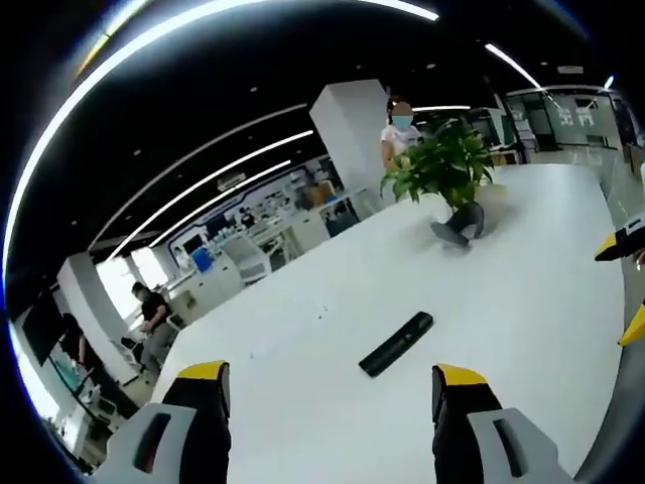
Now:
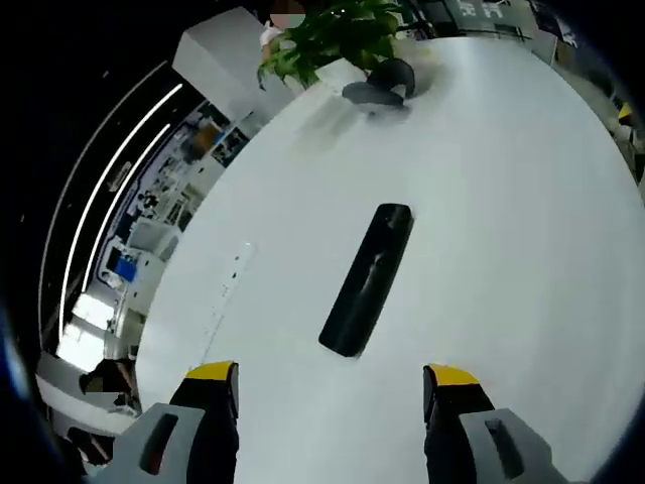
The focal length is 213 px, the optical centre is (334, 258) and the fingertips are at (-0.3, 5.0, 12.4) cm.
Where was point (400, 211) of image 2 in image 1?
[428, 319]
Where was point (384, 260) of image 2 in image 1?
[409, 338]
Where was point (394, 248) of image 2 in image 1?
[416, 335]
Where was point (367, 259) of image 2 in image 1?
[402, 334]
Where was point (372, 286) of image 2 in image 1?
[398, 348]
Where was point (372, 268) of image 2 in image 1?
[402, 340]
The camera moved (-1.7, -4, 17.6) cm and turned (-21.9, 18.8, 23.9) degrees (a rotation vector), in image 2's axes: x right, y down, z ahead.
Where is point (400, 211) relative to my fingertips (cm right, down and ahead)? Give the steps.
Match in image 1: (428, 319)
Lens distortion: too large to triangulate
Depth ≈ 20.5 cm
Right of the camera ≈ 6.7 cm
Down from the camera ≈ -4.7 cm
From the fingertips = (right, down, depth) − fingertips = (6.7, -4.7, 20.5) − (-0.3, 5.0, 12.4) = (7.0, -9.7, 8.1) cm
Between the fingers? no
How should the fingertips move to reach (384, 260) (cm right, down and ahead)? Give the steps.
Match in image 1: (409, 338)
Lens distortion: too large to triangulate
Depth ≈ 19.4 cm
Right of the camera = (x − centre x) × depth ÷ focal length = (384 − 334) × 19.4 ÷ 213 = 4.6 cm
Down from the camera = (y − centre y) × depth ÷ focal length = (260 − 258) × 19.4 ÷ 213 = 0.2 cm
From the fingertips = (right, down, depth) − fingertips = (4.6, 0.2, 19.4) − (-0.3, 5.0, 12.4) = (4.9, -4.8, 7.0) cm
Between the fingers? no
